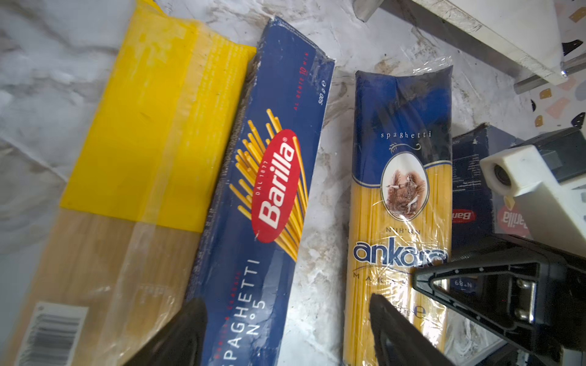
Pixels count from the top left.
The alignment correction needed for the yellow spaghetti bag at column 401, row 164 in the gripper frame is 10 cm to the right and 2 cm up.
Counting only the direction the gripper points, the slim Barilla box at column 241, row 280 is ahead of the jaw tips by 4 cm.
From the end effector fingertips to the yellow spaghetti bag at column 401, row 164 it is 16 cm.
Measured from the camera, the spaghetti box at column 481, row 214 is 23 cm away.
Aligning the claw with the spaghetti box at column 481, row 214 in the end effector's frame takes 21 cm to the right and 4 cm down.
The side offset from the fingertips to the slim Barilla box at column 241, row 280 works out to 3 cm to the left.
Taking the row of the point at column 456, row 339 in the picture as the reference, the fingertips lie above it.
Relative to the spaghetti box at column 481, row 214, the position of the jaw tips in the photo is lower.
